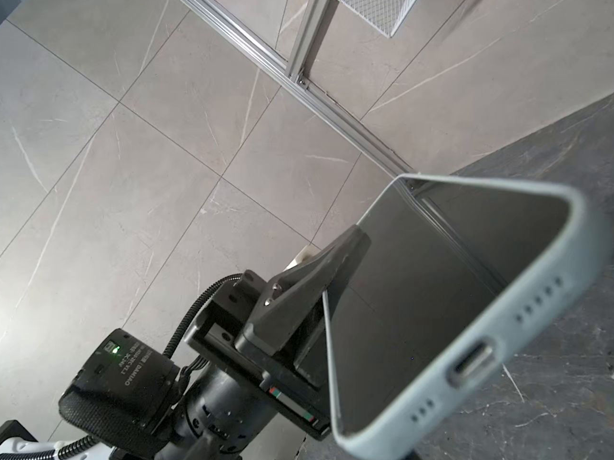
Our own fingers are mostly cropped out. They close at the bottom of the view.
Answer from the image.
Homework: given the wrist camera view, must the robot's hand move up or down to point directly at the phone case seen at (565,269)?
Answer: Looks like up.
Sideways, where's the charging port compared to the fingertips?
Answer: Probably 3.5 cm right.
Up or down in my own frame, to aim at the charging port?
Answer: Up in the wrist-cam view.
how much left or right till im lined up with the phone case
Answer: About 4.6 cm right.
